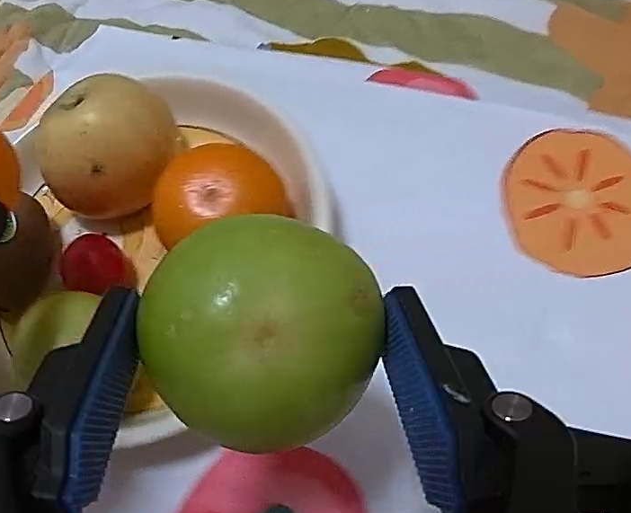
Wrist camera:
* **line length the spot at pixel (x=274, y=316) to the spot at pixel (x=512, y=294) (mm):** 162
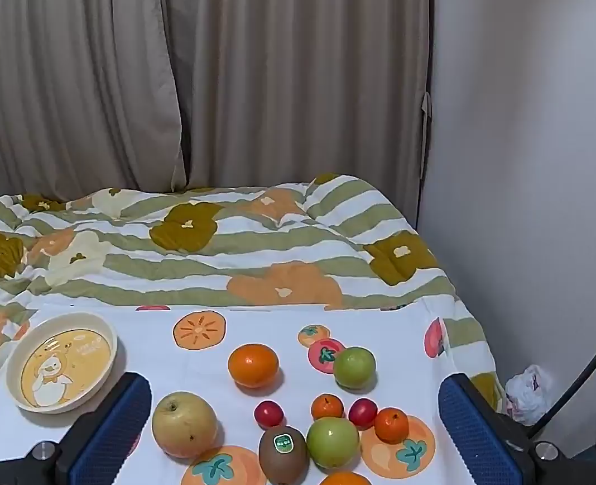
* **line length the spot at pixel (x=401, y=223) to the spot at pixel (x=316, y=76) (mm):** 700
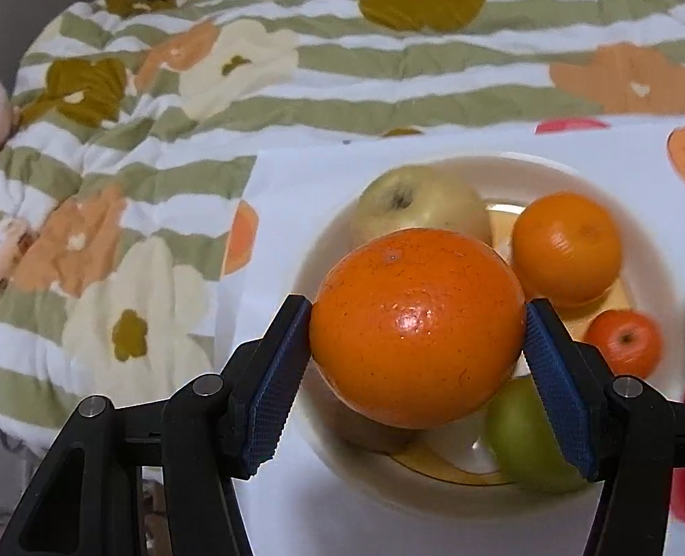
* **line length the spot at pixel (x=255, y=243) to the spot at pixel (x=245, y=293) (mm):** 37
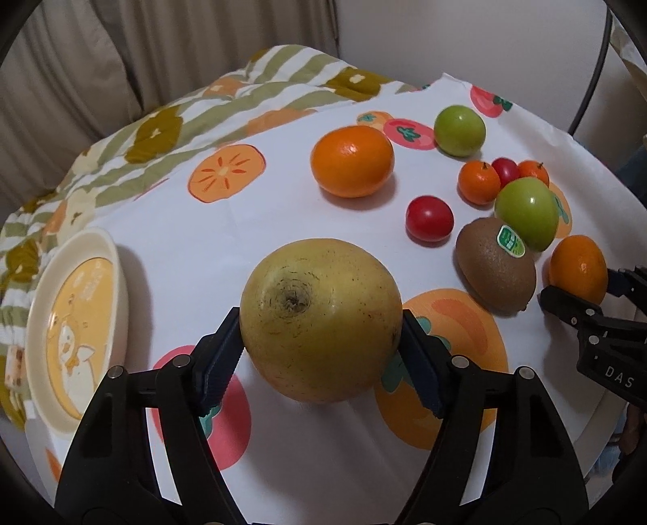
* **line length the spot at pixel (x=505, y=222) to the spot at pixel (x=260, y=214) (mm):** 171
